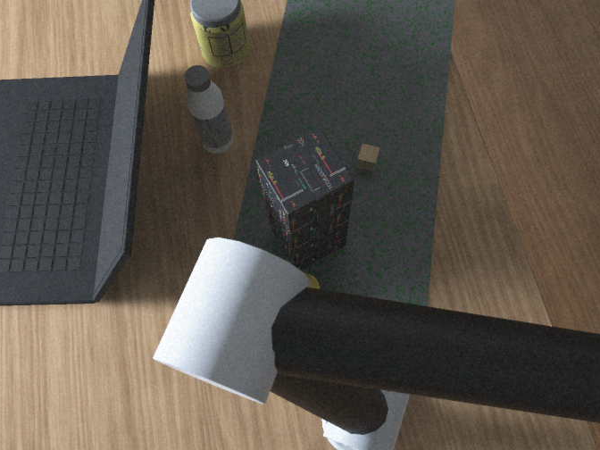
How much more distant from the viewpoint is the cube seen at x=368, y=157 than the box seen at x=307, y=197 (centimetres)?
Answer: 20.8
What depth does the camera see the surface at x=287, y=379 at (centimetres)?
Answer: 32.1
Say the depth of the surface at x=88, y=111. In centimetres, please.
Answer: 82.0
